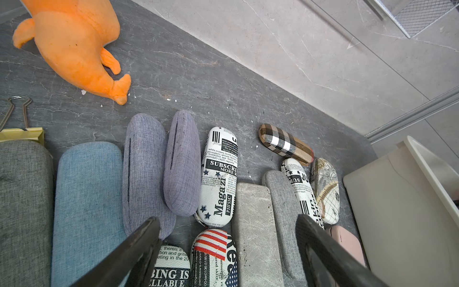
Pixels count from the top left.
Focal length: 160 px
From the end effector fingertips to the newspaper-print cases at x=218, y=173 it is 16.2 centimeters.
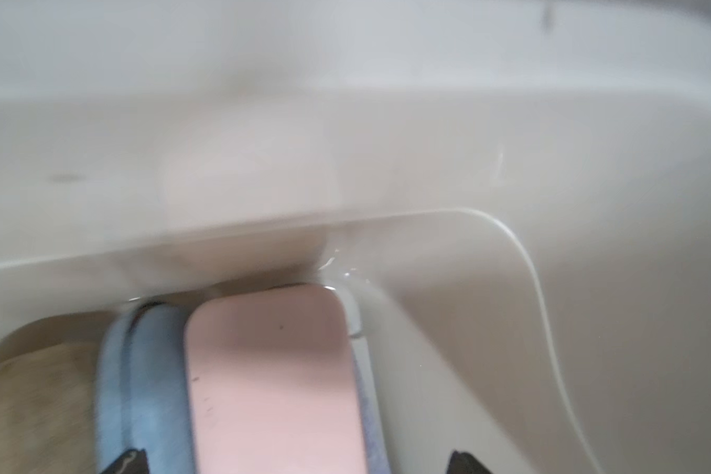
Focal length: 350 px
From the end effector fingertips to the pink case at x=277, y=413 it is 4.5 centimeters.
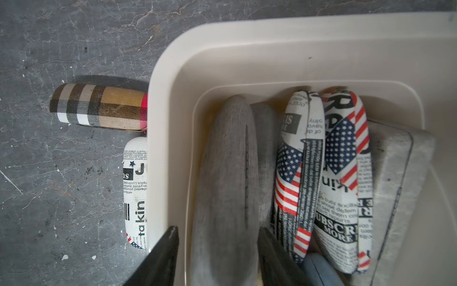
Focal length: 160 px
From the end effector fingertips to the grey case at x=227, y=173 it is 3.8 centimeters.
